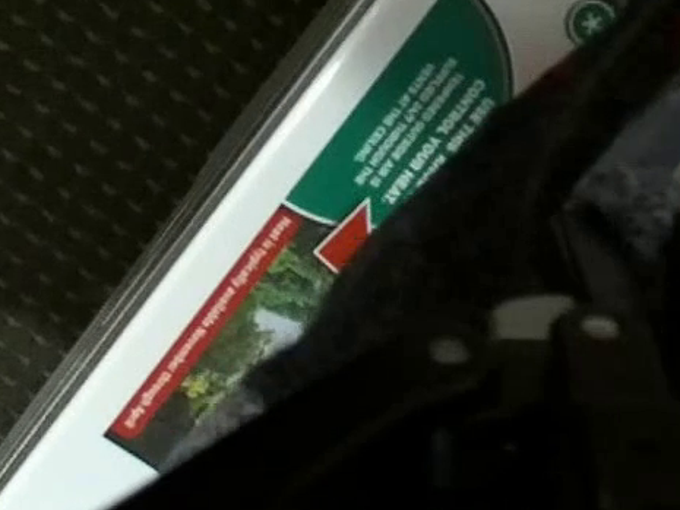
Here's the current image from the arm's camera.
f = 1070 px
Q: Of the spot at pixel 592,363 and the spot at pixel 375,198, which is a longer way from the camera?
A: spot at pixel 375,198
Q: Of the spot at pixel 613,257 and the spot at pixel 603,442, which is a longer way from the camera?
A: spot at pixel 613,257
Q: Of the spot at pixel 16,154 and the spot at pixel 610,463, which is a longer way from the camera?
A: spot at pixel 16,154
